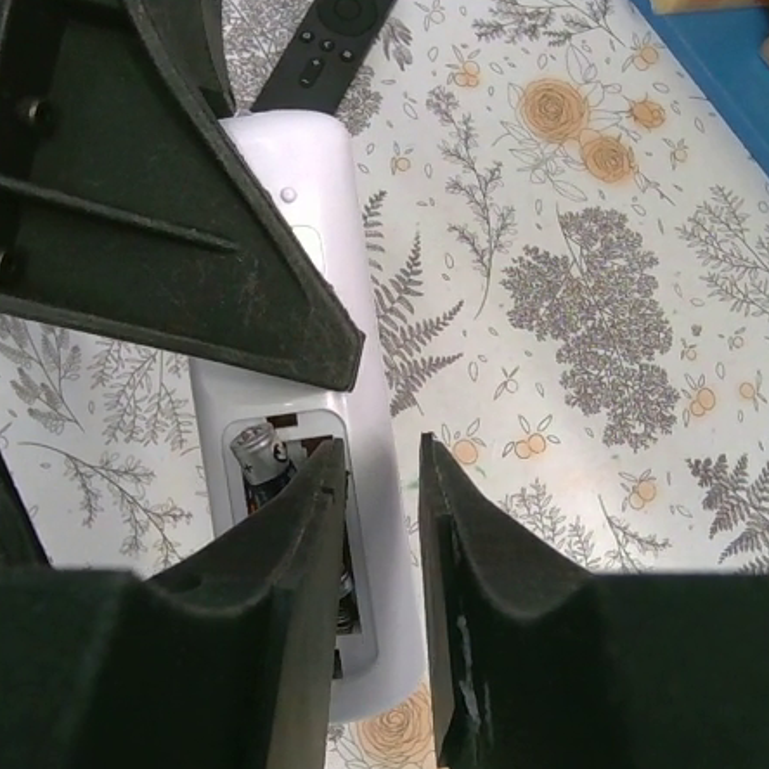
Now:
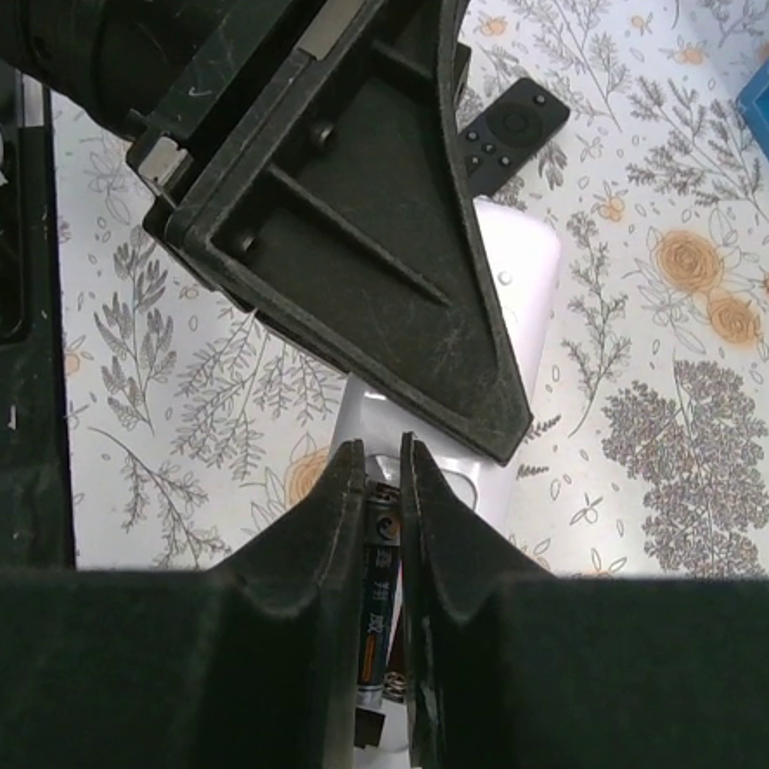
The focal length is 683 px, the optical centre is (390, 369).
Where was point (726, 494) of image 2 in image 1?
[630, 330]
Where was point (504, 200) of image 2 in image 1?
[358, 95]
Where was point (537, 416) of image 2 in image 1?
[440, 309]
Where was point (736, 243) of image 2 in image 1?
[597, 77]
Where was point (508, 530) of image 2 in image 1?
[438, 422]
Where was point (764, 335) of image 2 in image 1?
[639, 165]
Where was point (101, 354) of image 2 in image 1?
[5, 369]
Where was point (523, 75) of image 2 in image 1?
out of view
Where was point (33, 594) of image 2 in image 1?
on the gripper
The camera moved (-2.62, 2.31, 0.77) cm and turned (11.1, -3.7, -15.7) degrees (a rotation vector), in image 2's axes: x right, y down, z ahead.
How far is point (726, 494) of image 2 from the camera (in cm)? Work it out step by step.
Match in image 1: (630, 330)
Lens distortion: small
Corrected for the turn = (630, 330) rotated by (-11.1, 3.7, 15.7) degrees = (668, 538)
Shift in x = 668 - 726 = -58 px
Pixels from centre = 668 - 390 = 278 px
Depth = (focal length * move right - pixels from centre * move ahead) / shift = (683 * (-2.62) - 278 * 0.77) / (-58) = (-1789.46 - 214.06) / (-58) = -2003.52 / (-58) = 34.5 cm
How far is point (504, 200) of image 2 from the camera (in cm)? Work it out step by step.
Match in image 1: (358, 95)
Lens distortion: small
Corrected for the turn = (358, 95) rotated by (-11.1, 3.7, 15.7) degrees = (456, 245)
Shift in x = 456 - 504 = -48 px
Pixels from centre = 456 - 390 = 66 px
Depth = (focal length * move right - pixels from centre * move ahead) / shift = (683 * (-2.62) - 66 * 0.77) / (-48) = (-1789.46 - 50.82) / (-48) = -1840.28 / (-48) = 38.3 cm
